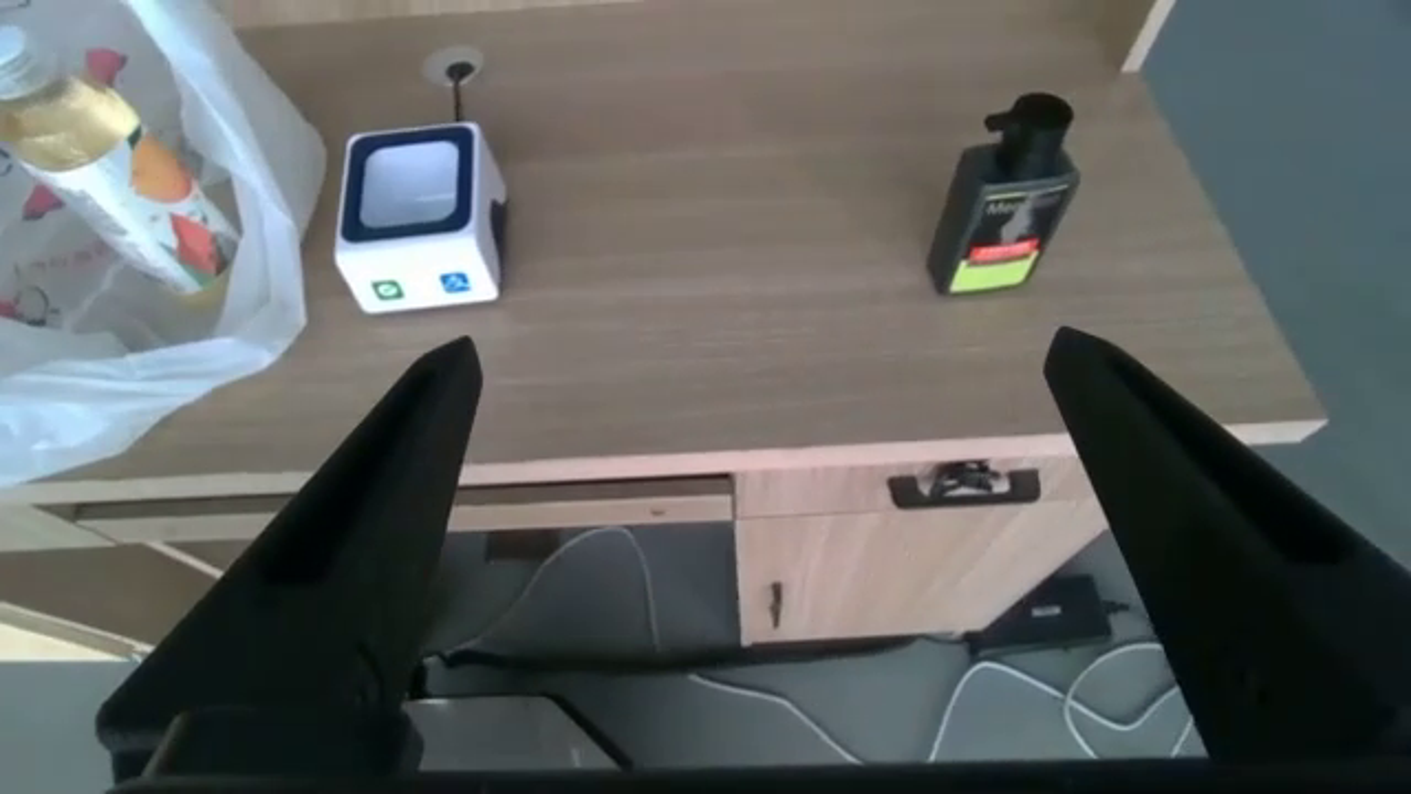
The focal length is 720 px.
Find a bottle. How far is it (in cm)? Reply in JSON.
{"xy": [1017, 175], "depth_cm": 39.6}
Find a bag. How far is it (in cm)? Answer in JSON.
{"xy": [208, 102], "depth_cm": 44.6}
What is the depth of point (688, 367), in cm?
46.1
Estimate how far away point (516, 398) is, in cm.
45.3
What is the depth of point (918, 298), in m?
0.483
